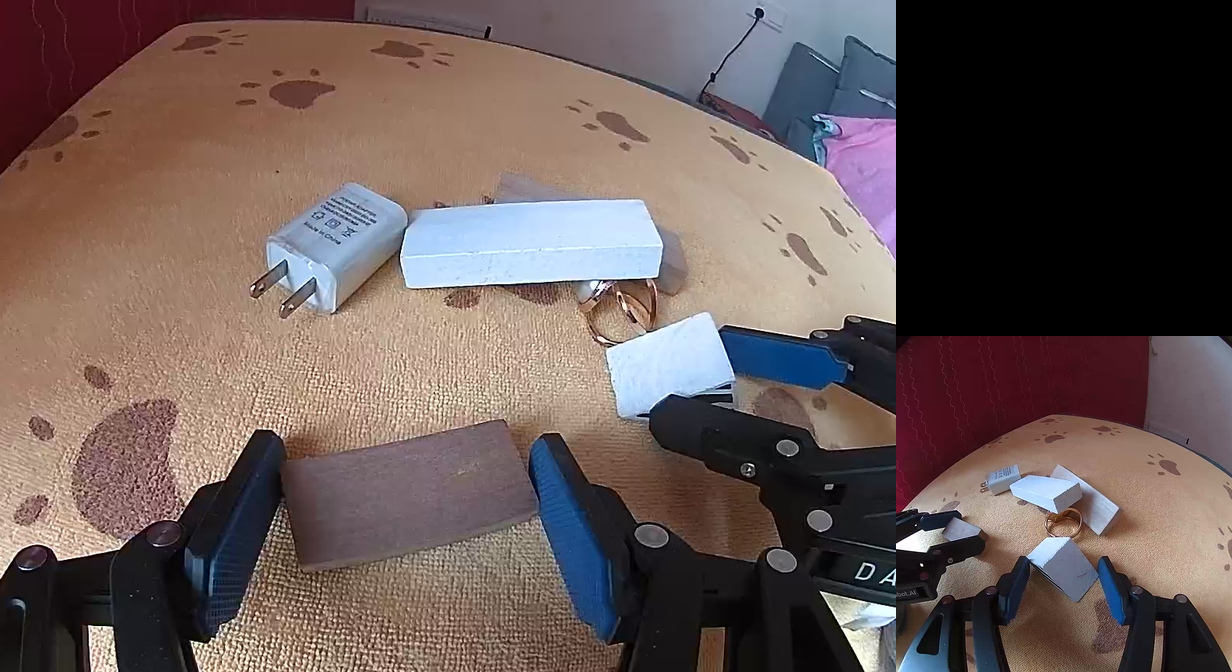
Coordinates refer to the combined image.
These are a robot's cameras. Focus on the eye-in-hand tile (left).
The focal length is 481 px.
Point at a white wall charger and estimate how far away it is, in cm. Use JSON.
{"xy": [335, 246], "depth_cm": 15.0}
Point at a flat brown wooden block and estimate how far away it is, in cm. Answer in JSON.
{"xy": [409, 504], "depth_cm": 10.7}
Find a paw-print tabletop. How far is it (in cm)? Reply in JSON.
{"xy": [16, 269], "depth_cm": 15.0}
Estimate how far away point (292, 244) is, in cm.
14.8
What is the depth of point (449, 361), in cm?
15.3
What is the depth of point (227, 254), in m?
0.17
